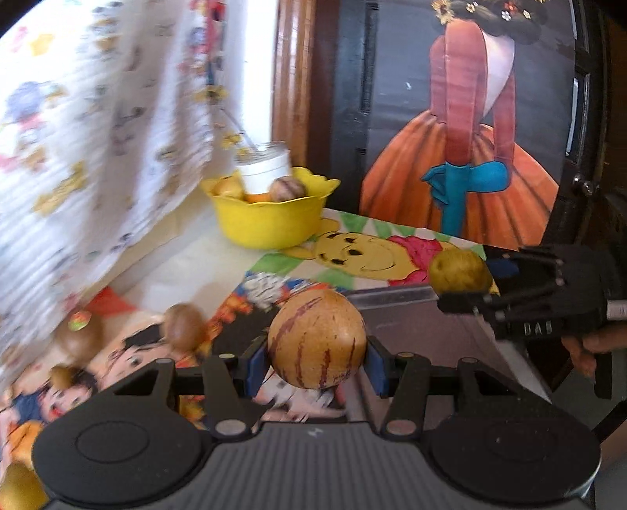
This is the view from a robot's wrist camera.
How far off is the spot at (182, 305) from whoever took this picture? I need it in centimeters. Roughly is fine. 27 centimeters.
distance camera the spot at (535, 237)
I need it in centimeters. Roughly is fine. 70 centimeters.
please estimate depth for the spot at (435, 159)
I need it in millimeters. 676 millimeters.
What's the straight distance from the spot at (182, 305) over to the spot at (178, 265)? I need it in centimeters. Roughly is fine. 16 centimeters.
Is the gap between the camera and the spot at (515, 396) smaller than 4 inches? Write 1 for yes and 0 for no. 1
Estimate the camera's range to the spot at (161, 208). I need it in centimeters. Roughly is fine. 35 centimeters.
